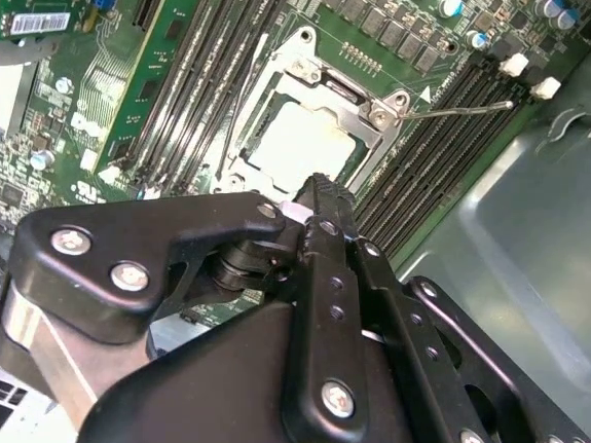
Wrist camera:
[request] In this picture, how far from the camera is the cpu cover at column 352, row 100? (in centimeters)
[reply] 20.0
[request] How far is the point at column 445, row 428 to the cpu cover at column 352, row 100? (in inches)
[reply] 6.4
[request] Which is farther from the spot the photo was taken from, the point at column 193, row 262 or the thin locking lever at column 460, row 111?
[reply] thin locking lever at column 460, row 111
